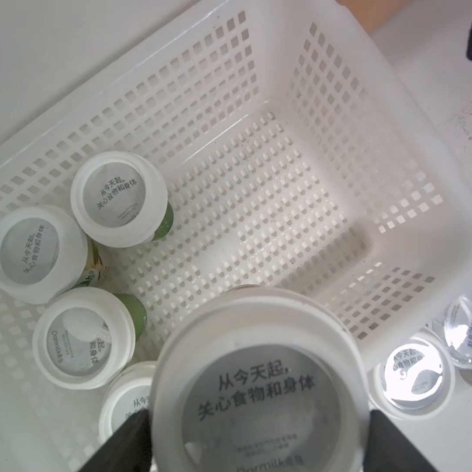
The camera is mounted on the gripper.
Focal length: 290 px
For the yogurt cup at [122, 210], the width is 0.071 meters.
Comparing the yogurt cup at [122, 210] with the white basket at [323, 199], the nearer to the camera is the yogurt cup.
